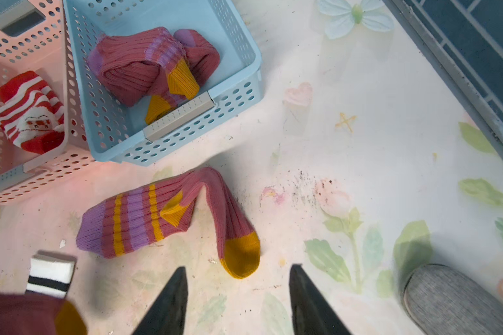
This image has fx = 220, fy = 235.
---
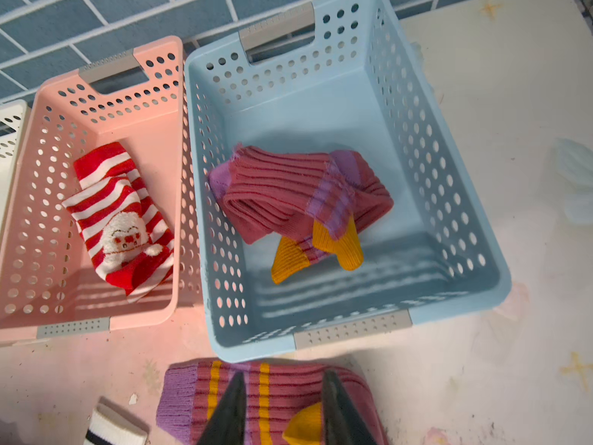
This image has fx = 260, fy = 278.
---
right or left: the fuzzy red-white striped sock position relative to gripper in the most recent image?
Left
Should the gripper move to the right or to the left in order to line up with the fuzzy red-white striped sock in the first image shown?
Left
